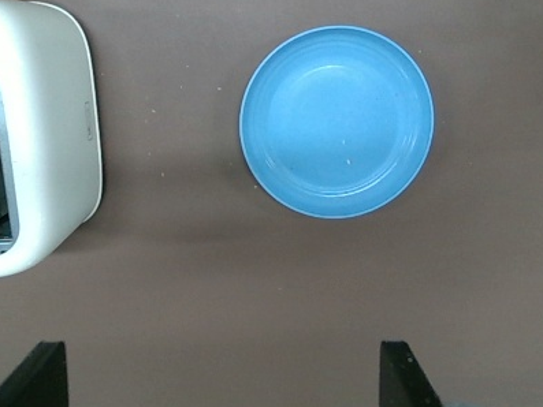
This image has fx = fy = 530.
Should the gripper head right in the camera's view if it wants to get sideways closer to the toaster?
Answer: no
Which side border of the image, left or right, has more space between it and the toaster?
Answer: right
